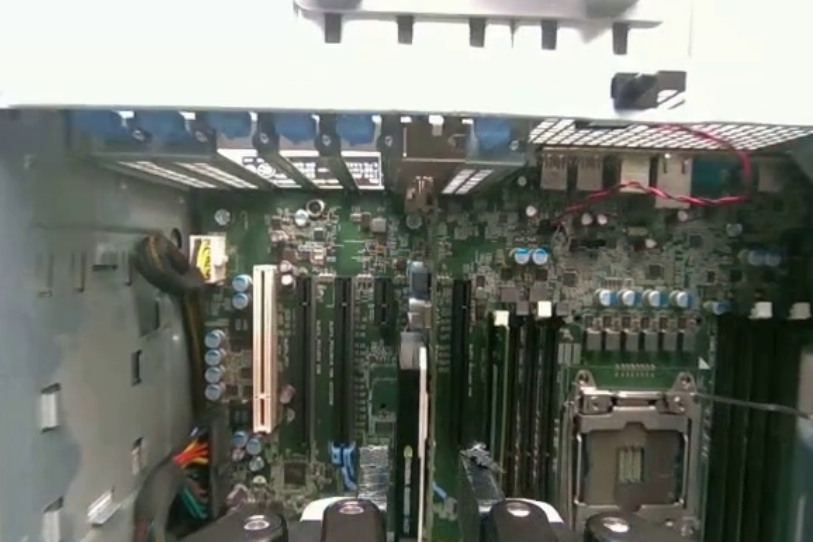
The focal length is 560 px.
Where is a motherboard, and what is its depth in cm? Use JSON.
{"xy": [528, 321], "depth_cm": 28.8}
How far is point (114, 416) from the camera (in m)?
0.217
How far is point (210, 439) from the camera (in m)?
0.274
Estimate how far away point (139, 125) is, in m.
0.175
